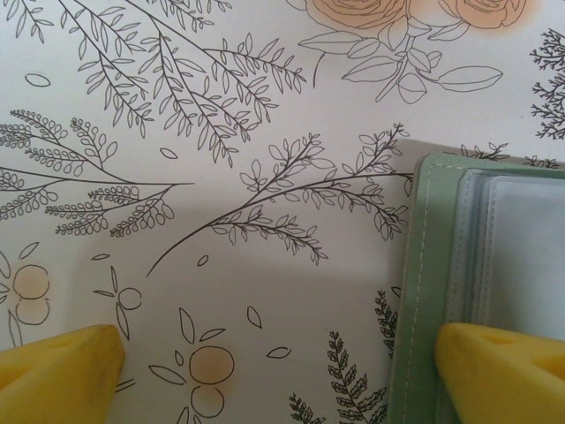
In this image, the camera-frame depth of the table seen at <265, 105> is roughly 11 cm.
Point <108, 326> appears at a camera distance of 9 cm.
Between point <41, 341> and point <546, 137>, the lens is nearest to point <41, 341>.
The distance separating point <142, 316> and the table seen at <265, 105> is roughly 7 cm.
